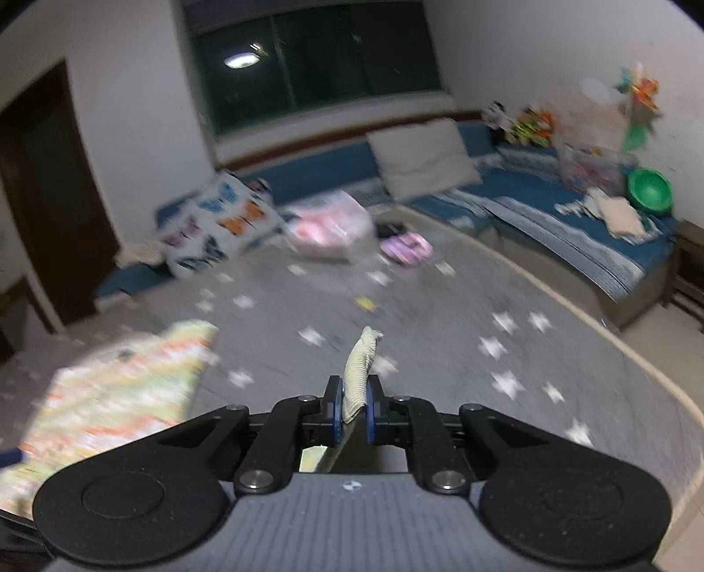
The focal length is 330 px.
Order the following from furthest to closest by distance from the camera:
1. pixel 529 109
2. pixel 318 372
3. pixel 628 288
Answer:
pixel 529 109, pixel 628 288, pixel 318 372

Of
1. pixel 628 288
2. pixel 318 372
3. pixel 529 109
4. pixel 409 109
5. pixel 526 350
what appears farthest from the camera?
pixel 409 109

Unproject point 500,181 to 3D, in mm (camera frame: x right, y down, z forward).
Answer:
(913, -754, 1766)

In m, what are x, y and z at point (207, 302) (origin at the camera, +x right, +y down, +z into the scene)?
(-0.231, -0.003, 0.491)

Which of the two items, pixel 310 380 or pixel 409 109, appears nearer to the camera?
pixel 310 380

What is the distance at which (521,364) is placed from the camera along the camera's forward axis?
9.92 inches

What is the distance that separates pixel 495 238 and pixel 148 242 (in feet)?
5.930

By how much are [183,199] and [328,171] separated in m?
0.910

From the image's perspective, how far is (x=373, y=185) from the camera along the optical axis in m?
1.947

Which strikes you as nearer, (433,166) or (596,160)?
(596,160)

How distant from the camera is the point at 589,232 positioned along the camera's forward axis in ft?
3.412

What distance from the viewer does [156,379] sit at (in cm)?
33.9

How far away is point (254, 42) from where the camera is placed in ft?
6.391

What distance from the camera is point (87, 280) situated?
6.175 ft

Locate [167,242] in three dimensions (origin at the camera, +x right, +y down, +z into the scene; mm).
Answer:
(-961, -324, 1499)

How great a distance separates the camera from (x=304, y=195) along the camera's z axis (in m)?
1.876

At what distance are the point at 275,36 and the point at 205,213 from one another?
5.882 feet

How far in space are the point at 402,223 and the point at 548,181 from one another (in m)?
1.598

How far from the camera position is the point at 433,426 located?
8.0cm

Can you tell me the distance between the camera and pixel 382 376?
11.13 inches

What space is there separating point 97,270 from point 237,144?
1.433 meters

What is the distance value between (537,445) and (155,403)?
359 mm
